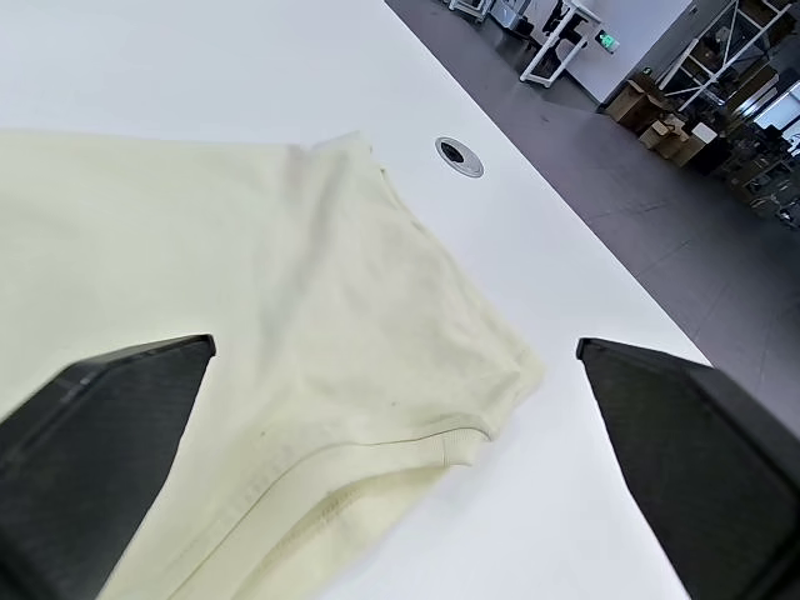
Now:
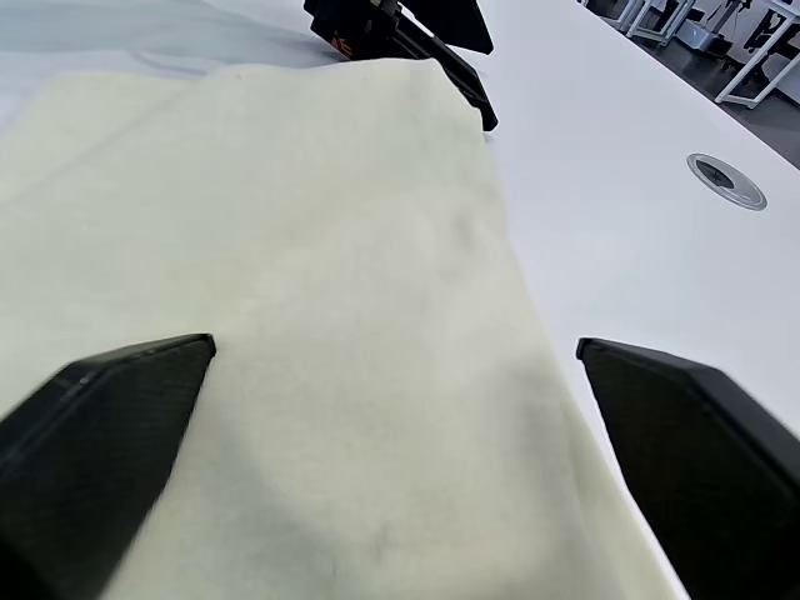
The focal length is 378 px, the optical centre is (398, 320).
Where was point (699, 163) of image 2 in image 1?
[443, 144]
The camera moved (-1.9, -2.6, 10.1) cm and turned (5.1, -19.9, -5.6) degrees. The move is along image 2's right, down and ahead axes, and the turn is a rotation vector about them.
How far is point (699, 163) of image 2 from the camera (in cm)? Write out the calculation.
Match in image 1: (443, 144)
Lens distortion: small
With the camera's turn undone = (443, 144) rotated by (-5.1, 19.9, 5.6) degrees = (601, 178)
Shift in x = 601 - 699 = -98 px
Pixels from centre = 601 - 398 = 203 px
Depth = (focal length * move right - pixels from centre * move ahead) / shift = (378 * (-1.9) - 203 * 10.1) / (-98) = (-718.2 - 2050.3) / (-98) = -2768.5 / (-98) = 28.2 cm
